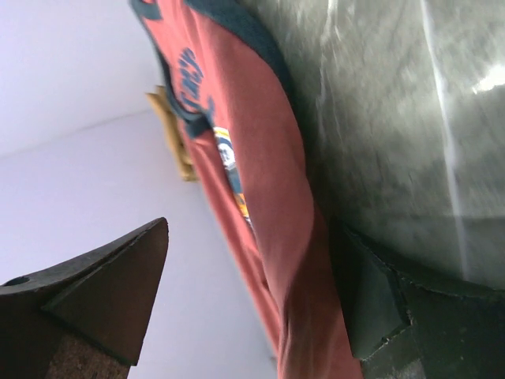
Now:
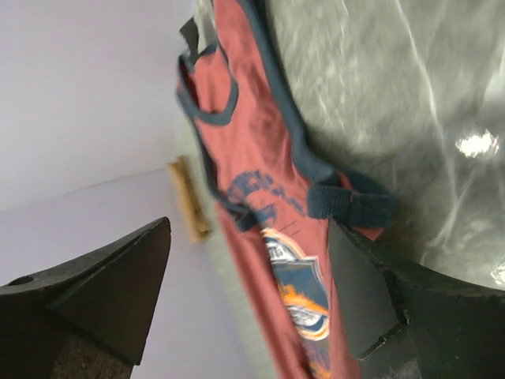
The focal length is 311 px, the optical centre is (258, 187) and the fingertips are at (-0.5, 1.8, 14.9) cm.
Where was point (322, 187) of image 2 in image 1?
out of view
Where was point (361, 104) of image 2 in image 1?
out of view
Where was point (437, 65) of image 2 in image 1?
out of view
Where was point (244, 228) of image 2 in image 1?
[194, 134]
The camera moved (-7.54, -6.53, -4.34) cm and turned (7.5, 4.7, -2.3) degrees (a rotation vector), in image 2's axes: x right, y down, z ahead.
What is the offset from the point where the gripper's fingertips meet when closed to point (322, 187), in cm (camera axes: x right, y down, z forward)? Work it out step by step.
Match in image 1: out of view, so can't triangulate
Estimated depth ≈ 15.8 cm
Right of the camera = (x - centre x) × depth / focal length = (322 - 258) × 15.8 / 311 = 3.3 cm
Down from the camera = (y - centre y) × depth / focal length = (187 - 187) × 15.8 / 311 = 0.0 cm
From the fingertips = (right, down, depth) - fingertips = (3.3, 0.0, 15.8) - (-0.5, 1.8, 14.9) = (3.8, -1.8, 0.9) cm
Between the fingers? no
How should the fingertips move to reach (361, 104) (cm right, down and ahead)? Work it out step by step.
Match in image 1: out of view, so can't triangulate
Estimated depth ≈ 17.6 cm
Right of the camera = (x - centre x) × depth / focal length = (361 - 258) × 17.6 / 311 = 5.8 cm
Down from the camera = (y - centre y) × depth / focal length = (104 - 187) × 17.6 / 311 = -4.7 cm
From the fingertips = (right, down, depth) - fingertips = (5.8, -4.7, 17.6) - (-0.5, 1.8, 14.9) = (6.3, -6.5, 2.7) cm
Between the fingers? no
